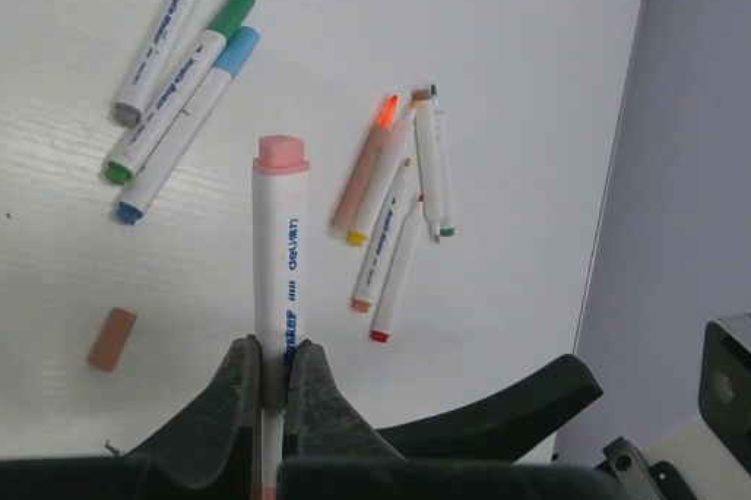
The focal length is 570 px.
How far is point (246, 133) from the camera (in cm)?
31.6
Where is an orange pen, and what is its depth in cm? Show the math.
Pixel: (366, 167)
Opposite edges: (336, 236), (395, 97)
Apparent span = sqrt((395 - 336)^2 + (236 - 97)^2) = 151 px
Physical span ≈ 10.3 cm
Distance = focal length * physical span / apparent span = 570 * 10.3 / 151 = 38.9 cm
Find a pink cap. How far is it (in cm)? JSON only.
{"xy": [281, 155], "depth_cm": 12.2}
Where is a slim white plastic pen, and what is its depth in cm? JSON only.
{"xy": [135, 94], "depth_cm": 26.2}
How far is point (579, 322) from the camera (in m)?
0.649
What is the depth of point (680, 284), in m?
0.622
